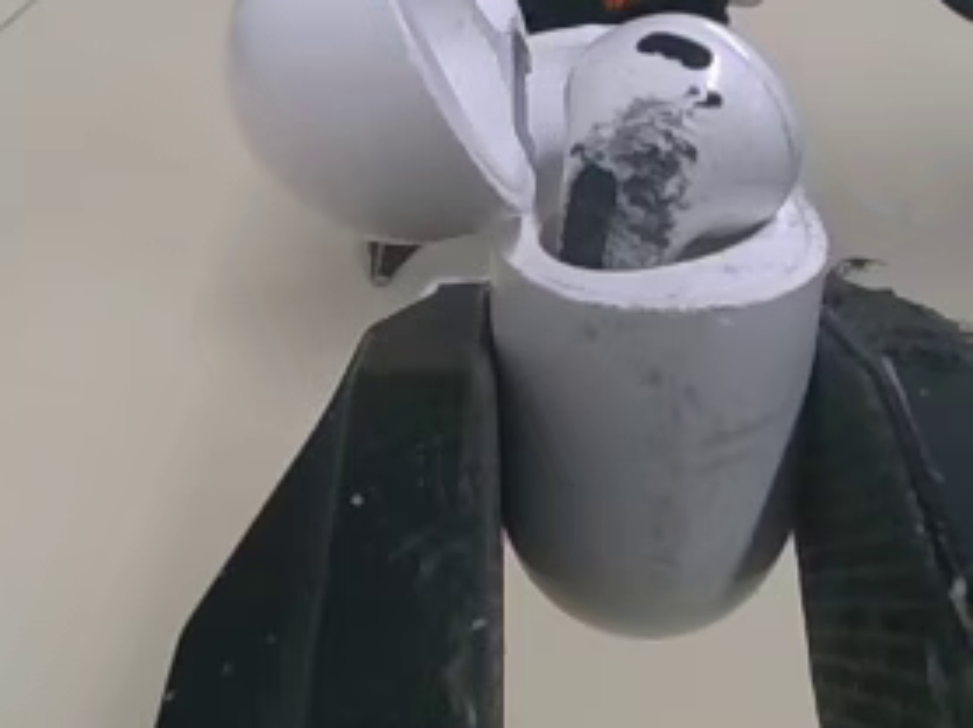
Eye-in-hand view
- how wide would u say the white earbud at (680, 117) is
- Roughly 1.3 centimetres.
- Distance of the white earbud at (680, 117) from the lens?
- Roughly 7.9 centimetres.
